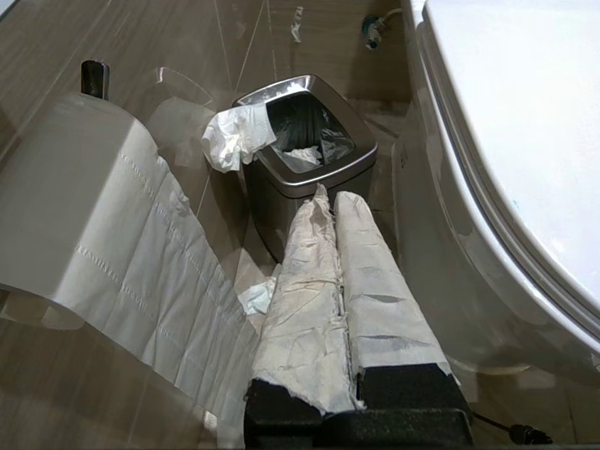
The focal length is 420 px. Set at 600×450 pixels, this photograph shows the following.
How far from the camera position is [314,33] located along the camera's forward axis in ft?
3.117

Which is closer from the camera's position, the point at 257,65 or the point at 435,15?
the point at 435,15

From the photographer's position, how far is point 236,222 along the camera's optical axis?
2.536 ft

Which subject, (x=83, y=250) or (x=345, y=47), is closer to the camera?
(x=83, y=250)

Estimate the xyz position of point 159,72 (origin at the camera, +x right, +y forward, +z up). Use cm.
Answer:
(-14.4, 41.8, 15.6)

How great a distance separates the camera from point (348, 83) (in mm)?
1050

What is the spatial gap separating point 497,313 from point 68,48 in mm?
454

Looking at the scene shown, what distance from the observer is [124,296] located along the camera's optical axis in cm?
19.3

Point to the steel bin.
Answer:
(308, 155)

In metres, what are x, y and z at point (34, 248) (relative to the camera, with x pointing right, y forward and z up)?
(-0.101, 0.153, -0.009)

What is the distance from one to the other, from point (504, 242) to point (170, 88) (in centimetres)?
37.1

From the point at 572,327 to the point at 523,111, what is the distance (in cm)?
21.8

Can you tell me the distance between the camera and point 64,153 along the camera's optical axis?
17.6 centimetres

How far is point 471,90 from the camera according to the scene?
1.439 ft

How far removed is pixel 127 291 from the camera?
0.640ft

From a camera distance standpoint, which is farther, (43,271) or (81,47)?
(81,47)

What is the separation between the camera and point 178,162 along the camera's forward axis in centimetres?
48.5

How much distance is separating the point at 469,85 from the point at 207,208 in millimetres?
378
